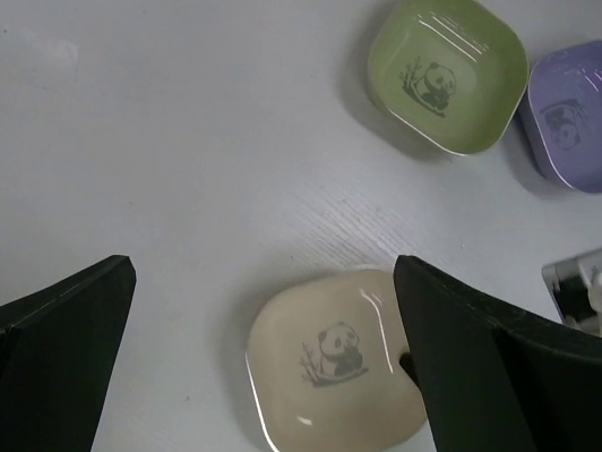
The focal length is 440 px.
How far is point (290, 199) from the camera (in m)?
0.378
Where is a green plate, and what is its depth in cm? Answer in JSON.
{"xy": [448, 64], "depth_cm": 42.5}
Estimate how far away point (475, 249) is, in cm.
41.0
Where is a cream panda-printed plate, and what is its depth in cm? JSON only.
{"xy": [337, 400], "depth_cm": 36.6}
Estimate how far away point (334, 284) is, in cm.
37.7
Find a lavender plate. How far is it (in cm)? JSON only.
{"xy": [578, 108], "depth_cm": 45.2}
